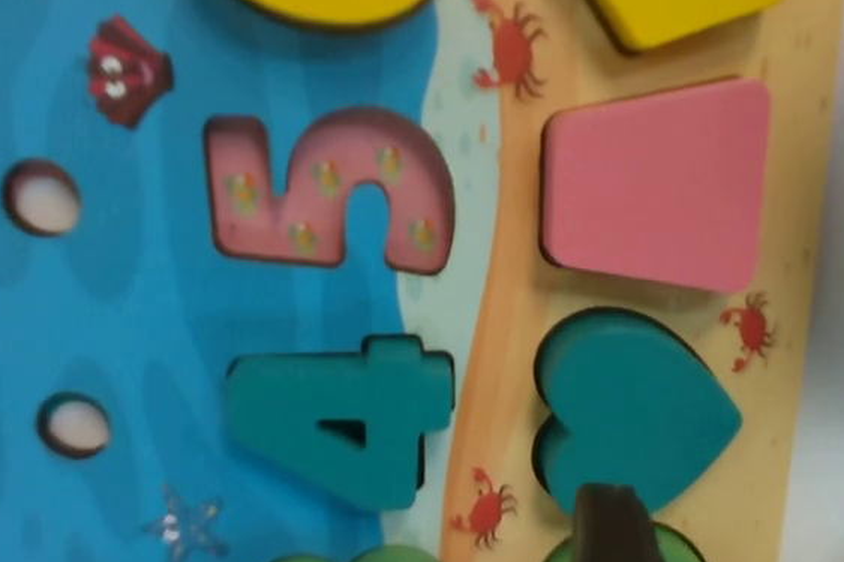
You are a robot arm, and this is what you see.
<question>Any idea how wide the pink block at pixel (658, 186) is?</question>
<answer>36 mm.</answer>
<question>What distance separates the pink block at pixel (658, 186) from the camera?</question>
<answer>145 mm.</answer>
